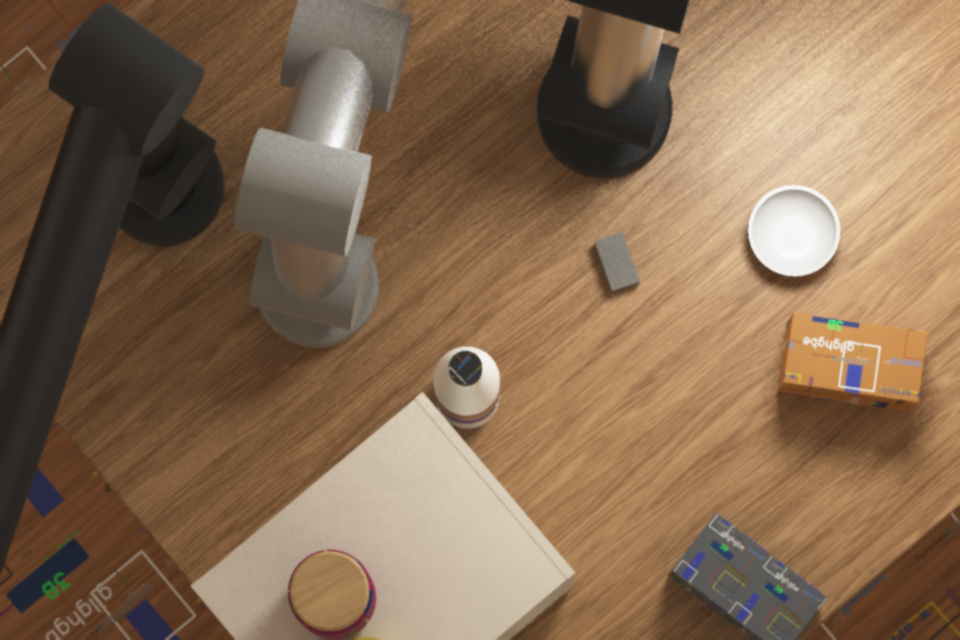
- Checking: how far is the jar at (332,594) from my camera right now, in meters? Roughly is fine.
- 3.0 m.
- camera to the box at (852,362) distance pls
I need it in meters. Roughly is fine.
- 3.3 m.
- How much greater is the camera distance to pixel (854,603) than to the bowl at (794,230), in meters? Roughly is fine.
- 0.7 m.
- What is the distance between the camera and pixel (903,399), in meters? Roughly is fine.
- 3.3 m.
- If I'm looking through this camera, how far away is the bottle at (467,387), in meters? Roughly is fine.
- 3.2 m.
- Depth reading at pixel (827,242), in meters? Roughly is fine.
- 3.4 m.
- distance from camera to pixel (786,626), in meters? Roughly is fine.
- 3.3 m.
